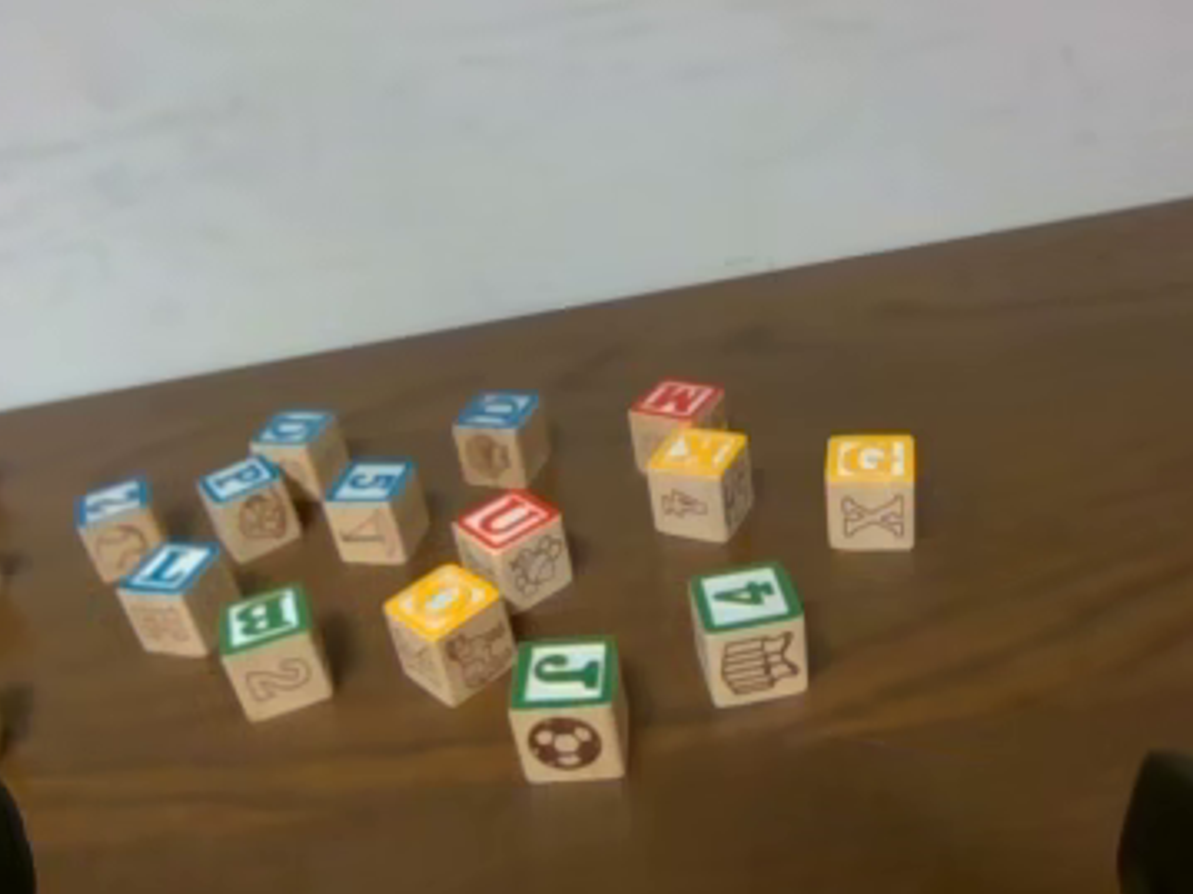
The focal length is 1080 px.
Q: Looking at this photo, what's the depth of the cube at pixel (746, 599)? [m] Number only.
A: 0.331
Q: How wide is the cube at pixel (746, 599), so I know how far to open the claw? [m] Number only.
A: 0.033
